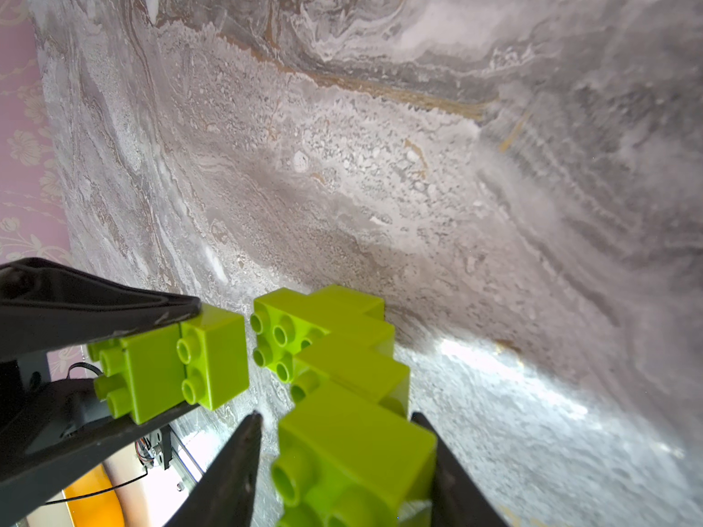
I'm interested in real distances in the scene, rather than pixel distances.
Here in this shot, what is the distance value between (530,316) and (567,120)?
0.059 metres

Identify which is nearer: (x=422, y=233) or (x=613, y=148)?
(x=613, y=148)

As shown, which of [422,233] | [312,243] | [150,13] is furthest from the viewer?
[150,13]

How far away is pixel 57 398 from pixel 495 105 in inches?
8.27

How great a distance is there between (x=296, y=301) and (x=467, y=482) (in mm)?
86

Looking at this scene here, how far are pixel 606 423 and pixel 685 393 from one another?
0.071 ft

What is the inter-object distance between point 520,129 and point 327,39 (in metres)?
0.089

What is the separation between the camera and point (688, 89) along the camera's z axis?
8.1 centimetres

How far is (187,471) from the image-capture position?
0.355 meters

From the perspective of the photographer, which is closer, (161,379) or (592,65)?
(592,65)

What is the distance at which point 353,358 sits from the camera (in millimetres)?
98

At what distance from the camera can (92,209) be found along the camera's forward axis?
1.253ft

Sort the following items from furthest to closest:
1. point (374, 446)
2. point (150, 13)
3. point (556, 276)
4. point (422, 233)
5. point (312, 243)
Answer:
1. point (150, 13)
2. point (312, 243)
3. point (422, 233)
4. point (556, 276)
5. point (374, 446)

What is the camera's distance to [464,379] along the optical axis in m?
0.130

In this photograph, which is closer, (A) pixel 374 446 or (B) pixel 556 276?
(A) pixel 374 446

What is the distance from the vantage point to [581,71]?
0.090 meters

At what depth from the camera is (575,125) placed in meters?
0.094

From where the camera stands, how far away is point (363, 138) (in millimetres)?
133

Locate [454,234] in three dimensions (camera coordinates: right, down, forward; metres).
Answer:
(0.039, -0.010, 0.120)

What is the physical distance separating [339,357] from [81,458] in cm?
10.3

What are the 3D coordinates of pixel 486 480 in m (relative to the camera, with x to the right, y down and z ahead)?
(0.055, 0.084, 0.134)

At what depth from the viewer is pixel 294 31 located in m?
0.142

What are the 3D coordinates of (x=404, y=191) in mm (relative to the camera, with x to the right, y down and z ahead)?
(21, -28, 128)
